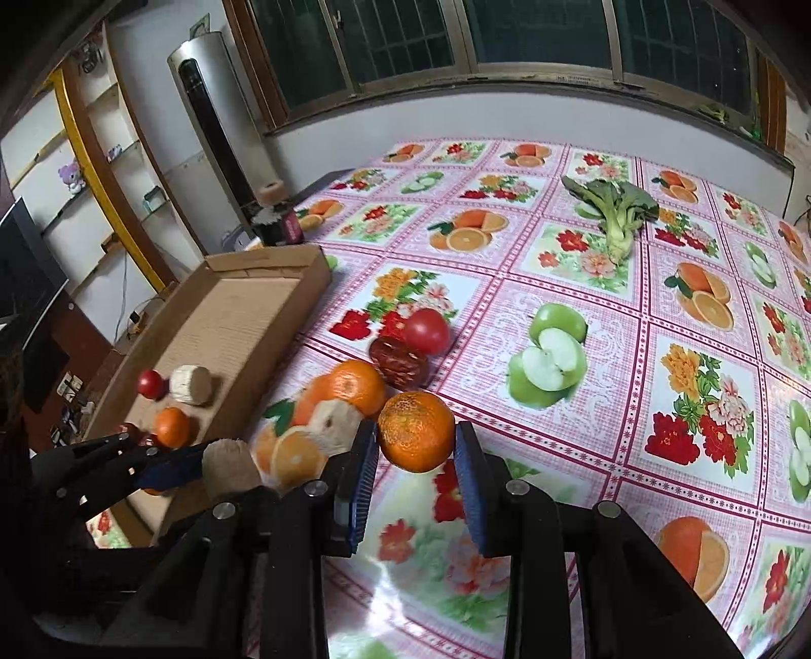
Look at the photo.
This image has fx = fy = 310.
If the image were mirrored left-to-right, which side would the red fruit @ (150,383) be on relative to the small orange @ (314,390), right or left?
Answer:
right
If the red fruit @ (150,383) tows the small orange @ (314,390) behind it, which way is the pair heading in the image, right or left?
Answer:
left
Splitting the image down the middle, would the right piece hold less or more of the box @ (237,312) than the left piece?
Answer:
less
